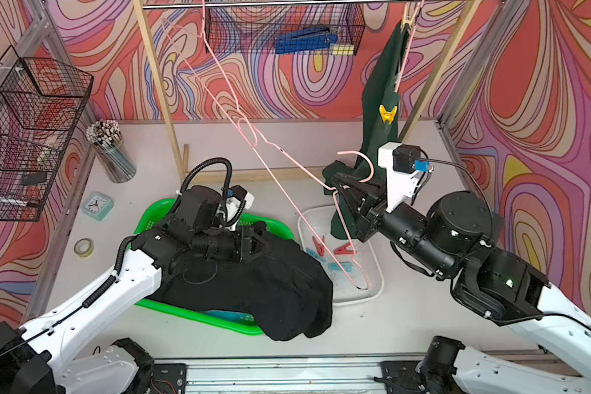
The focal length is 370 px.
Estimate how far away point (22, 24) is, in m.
0.892
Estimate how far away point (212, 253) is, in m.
0.650
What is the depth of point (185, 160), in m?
1.103
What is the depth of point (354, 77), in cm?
114.3
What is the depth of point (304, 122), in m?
1.262
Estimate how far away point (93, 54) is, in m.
1.051
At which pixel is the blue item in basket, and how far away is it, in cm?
(296, 42), 83.6 cm
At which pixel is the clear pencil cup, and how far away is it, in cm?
(107, 138), 94.2 cm
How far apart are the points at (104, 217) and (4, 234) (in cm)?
23.6
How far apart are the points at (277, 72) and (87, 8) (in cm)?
55.1
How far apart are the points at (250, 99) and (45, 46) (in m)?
0.603
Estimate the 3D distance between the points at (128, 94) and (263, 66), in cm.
44.5
